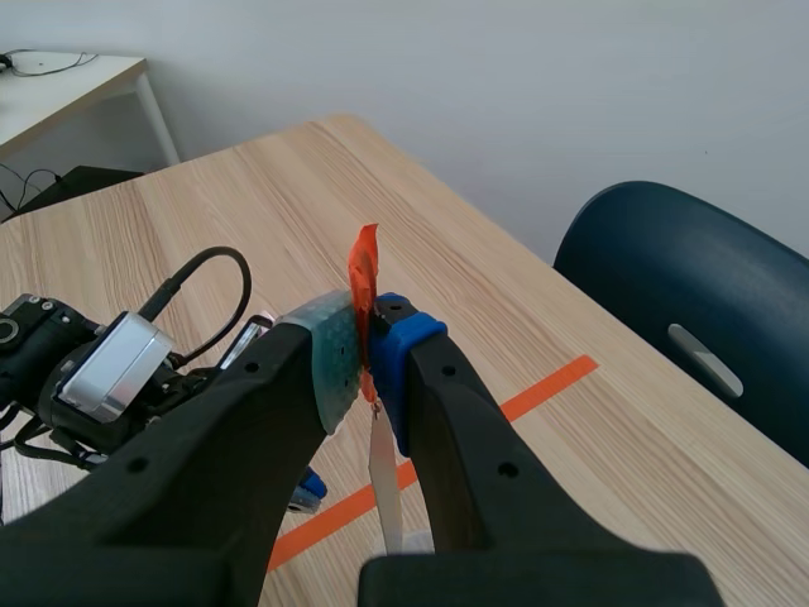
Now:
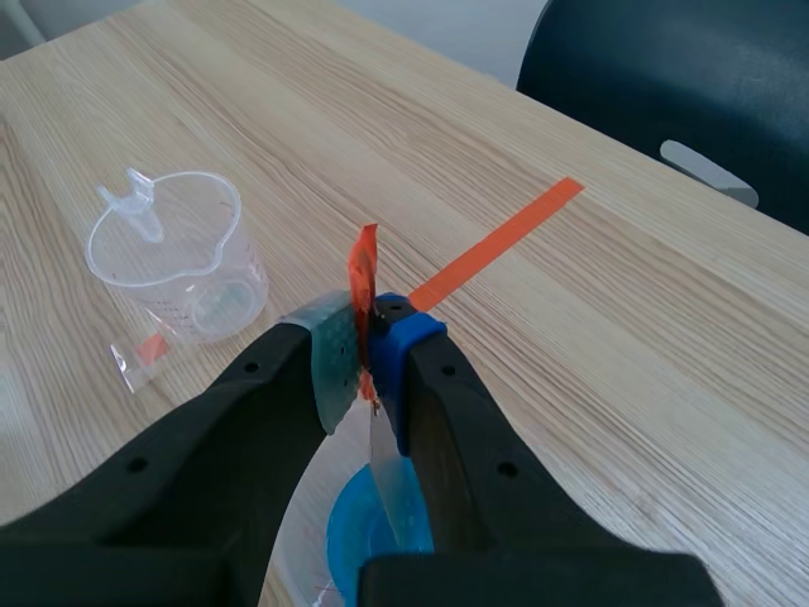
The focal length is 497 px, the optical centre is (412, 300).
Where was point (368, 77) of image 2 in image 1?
[438, 237]
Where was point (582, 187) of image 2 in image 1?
[596, 365]
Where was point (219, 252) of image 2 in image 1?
hidden
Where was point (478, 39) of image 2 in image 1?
[531, 187]
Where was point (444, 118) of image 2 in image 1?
[495, 285]
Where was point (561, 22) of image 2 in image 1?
[598, 218]
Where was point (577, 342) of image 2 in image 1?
[575, 497]
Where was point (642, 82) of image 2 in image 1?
[657, 277]
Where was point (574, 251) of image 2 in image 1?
[583, 419]
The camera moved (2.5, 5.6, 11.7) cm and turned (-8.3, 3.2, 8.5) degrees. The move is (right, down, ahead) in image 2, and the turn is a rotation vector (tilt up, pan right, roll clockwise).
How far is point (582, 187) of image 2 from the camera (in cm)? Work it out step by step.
In image 1: (596, 365)
Lens distortion: small
Without the rotation = (596, 365) rotated by (8.3, -3.2, -8.5) degrees = (566, 267)
Disparity in y = 267 - 187 = 80 px
Pixels from centre = 267 - 300 = -33 px
Depth = (focal length × move down - pixels from centre × move ahead) / disparity = (497 × 5.6 - (-33) × 11.7) / 80 = (2783.2 - (-386.1)) / 80 = 3169.3 / 80 = 39.6 cm
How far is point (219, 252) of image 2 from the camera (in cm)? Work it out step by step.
In image 1: hidden, so can't triangulate
Depth ≈ 27.9 cm
